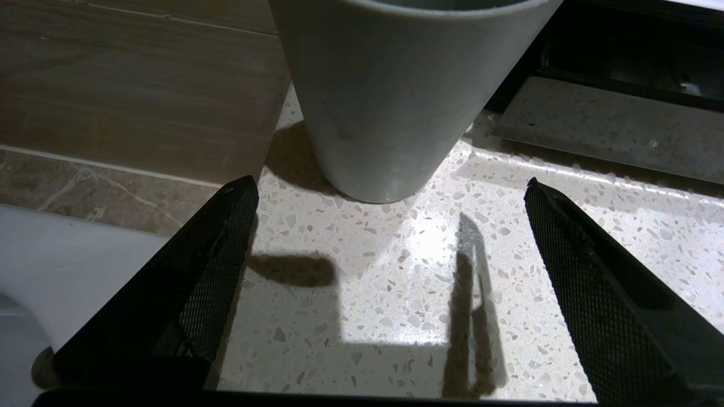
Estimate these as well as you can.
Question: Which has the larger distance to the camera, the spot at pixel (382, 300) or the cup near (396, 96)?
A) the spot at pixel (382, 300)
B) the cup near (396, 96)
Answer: A

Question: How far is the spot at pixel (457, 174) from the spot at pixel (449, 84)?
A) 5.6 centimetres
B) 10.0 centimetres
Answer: B

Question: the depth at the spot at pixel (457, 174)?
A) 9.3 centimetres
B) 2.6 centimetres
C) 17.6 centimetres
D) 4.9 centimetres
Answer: C

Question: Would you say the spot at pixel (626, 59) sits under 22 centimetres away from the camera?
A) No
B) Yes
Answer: B

